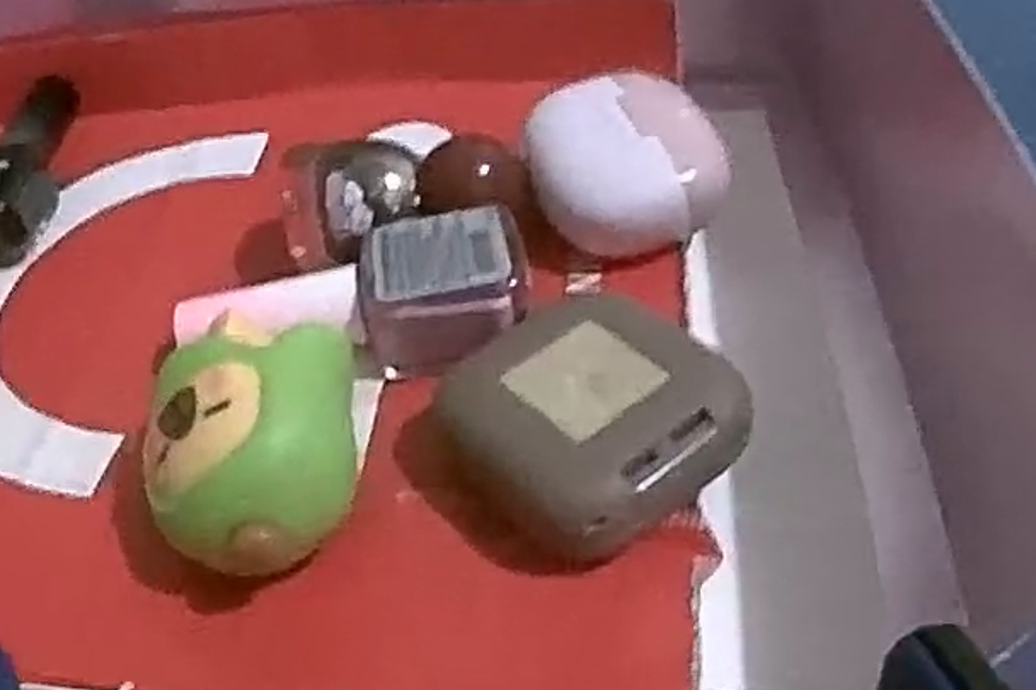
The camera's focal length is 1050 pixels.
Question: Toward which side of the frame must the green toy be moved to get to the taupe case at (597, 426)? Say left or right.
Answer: right

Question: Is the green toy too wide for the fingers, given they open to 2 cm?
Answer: yes

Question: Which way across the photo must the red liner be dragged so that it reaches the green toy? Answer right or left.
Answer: left

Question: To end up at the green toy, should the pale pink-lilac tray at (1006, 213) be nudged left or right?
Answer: left

